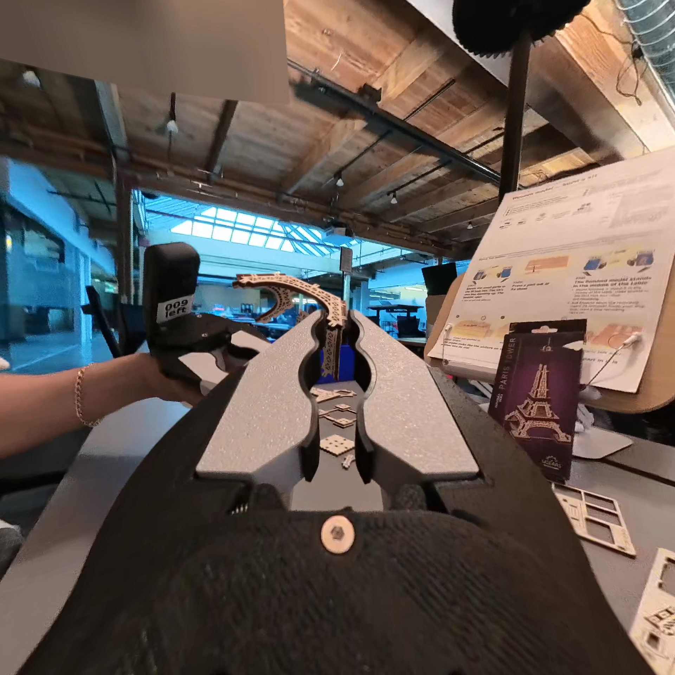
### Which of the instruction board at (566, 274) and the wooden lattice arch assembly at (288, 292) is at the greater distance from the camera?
instruction board

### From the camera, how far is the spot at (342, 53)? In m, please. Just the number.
2.70

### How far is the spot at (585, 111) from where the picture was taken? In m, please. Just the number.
2.47

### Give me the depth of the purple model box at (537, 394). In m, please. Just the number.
0.36

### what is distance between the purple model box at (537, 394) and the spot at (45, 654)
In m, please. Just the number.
0.43

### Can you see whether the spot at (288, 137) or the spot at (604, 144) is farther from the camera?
spot at (288, 137)

